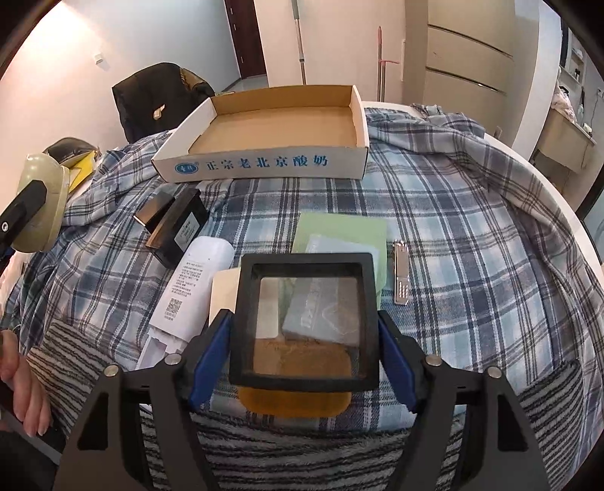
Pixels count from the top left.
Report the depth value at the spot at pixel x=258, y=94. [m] It's roughly 0.303 metres from the lens.
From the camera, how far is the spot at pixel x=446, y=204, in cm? 19.2 centimetres or so.
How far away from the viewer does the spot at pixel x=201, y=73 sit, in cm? It's roughly 218.6 centimetres from the lens.
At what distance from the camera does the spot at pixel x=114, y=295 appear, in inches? About 6.7 inches from the camera.
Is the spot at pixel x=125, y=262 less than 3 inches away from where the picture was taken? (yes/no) No.
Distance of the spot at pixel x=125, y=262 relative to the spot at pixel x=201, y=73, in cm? Estimated: 331.3 centimetres.
